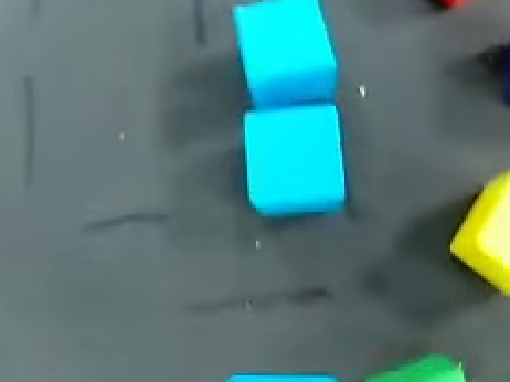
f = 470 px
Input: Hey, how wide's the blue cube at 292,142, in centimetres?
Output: Approx. 2.9 cm
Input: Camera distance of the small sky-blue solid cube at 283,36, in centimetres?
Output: Approx. 14.6 cm
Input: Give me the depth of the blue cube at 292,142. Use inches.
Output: Approx. 5.7 in
